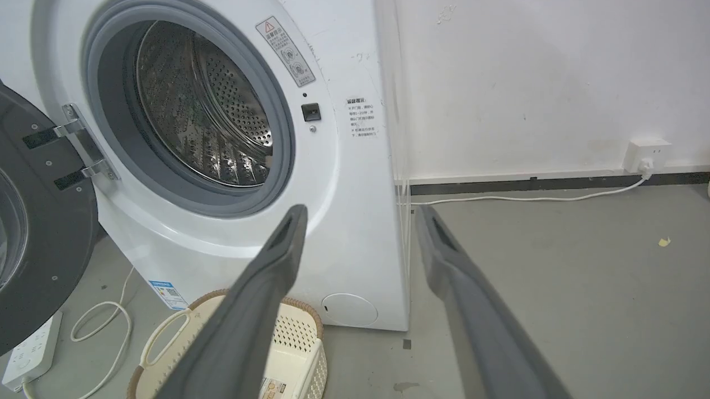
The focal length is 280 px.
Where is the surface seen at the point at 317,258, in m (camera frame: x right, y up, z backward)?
(-0.065, -0.101, -0.471)

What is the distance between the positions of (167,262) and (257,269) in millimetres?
626

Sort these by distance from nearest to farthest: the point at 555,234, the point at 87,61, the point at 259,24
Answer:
the point at 259,24, the point at 87,61, the point at 555,234

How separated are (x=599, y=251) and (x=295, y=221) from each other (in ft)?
2.79

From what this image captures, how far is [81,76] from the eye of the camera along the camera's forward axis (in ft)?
1.26

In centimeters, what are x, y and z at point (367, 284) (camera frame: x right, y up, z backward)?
(2.2, -15.1, -48.8)

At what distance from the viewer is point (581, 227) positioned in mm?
731

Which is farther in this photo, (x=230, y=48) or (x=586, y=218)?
(x=586, y=218)

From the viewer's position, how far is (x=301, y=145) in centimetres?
37.9

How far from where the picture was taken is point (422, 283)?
67.7 cm

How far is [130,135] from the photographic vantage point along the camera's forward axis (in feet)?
1.51

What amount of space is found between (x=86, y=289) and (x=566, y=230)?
1466 millimetres

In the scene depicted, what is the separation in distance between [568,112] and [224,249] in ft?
3.08

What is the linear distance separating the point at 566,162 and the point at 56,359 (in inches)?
59.50

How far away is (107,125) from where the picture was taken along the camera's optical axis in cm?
42.3

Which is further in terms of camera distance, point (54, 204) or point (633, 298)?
point (633, 298)

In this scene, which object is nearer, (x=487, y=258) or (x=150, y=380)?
(x=150, y=380)

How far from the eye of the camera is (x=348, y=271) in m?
0.48

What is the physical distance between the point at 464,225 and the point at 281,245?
0.81 meters

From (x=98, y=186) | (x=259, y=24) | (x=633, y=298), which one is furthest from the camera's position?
(x=633, y=298)

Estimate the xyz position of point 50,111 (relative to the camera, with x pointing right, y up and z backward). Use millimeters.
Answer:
(-493, 142, -413)

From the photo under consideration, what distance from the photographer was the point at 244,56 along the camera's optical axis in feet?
1.05

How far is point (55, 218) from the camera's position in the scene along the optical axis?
0.41 meters
